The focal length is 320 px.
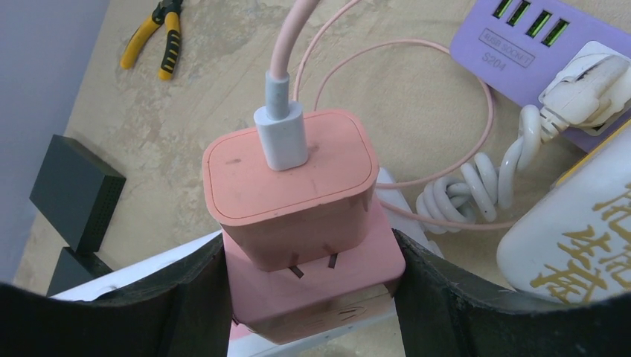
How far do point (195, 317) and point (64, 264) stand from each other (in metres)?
0.412

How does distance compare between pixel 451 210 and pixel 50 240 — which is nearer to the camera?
pixel 451 210

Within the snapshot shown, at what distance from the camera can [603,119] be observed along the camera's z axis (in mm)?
155

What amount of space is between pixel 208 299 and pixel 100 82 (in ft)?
1.609

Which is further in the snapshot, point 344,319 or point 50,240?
point 50,240

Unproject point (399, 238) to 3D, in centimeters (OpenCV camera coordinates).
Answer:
(3.1, 2.2, 12.8)

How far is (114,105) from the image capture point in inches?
16.83

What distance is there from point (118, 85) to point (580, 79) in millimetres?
491

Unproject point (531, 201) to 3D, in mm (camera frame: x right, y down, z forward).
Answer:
(126, 11, 191)

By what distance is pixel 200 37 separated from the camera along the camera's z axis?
0.362 metres

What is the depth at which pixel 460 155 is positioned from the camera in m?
0.214

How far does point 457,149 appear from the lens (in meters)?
0.215

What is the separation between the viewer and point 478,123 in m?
0.212

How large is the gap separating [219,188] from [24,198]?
59.8 centimetres

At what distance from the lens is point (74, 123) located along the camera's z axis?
474 millimetres

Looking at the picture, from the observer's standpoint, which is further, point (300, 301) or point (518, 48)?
point (518, 48)

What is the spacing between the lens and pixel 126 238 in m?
0.373
